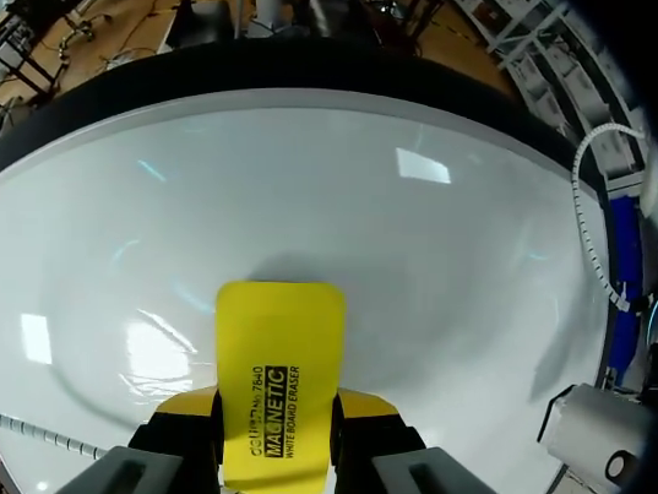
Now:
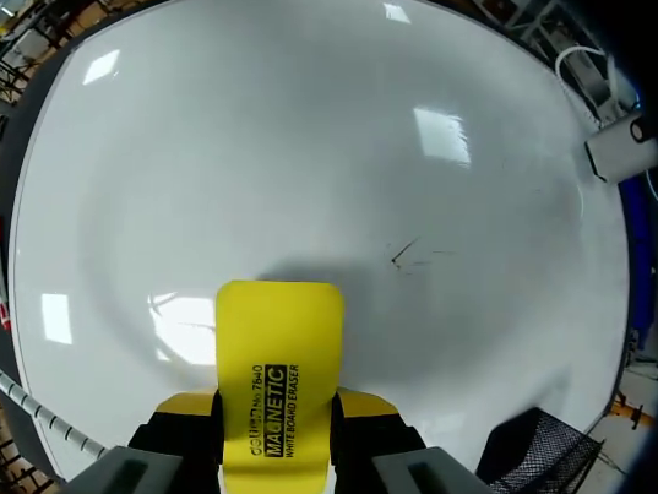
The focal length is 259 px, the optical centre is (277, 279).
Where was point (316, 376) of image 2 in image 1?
moved
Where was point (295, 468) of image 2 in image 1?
moved
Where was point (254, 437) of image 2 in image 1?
moved
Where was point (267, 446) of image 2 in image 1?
moved
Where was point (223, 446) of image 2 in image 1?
on the gripper
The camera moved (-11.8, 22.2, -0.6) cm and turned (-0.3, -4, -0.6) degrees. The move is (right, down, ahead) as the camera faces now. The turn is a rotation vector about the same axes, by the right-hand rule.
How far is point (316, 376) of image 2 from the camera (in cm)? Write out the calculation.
Match in image 1: it moved, so can't triangulate
Estimated depth: about 9.1 cm
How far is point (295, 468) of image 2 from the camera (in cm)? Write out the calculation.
Match in image 1: it moved, so can't triangulate
Estimated depth: about 8.8 cm
